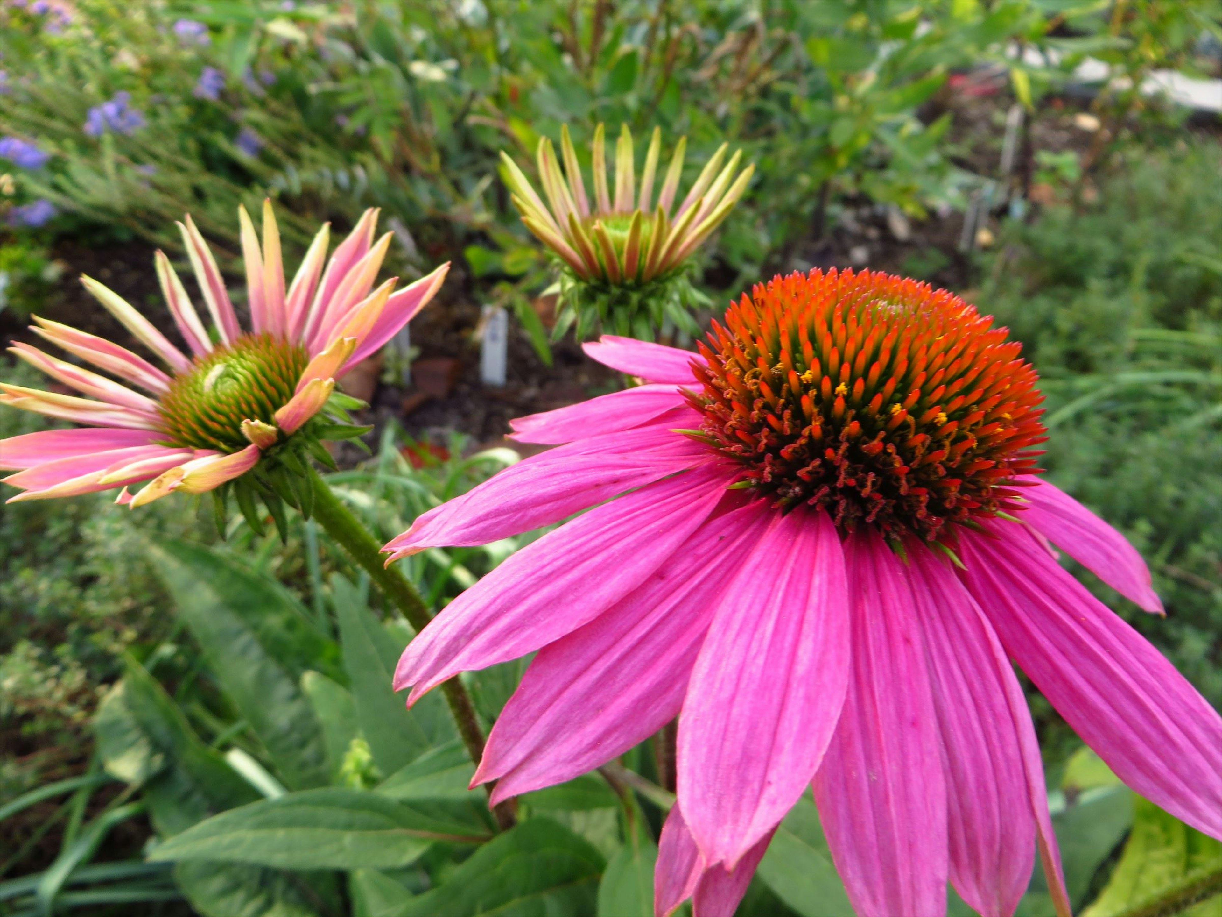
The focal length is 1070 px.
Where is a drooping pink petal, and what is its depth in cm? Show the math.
Location: (765, 686)
Edge pixels: (716, 862), (814, 510)
Apparent span = √((814 - 716)² + (862 - 510)²) = 365 px
Physical span ≈ 3.6 cm
Depth = focal length × physical span / apparent span = 1070 × 3.6 / 365 = 10.6 cm
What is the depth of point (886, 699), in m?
0.109
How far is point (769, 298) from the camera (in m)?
0.136
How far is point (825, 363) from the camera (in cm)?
13.1
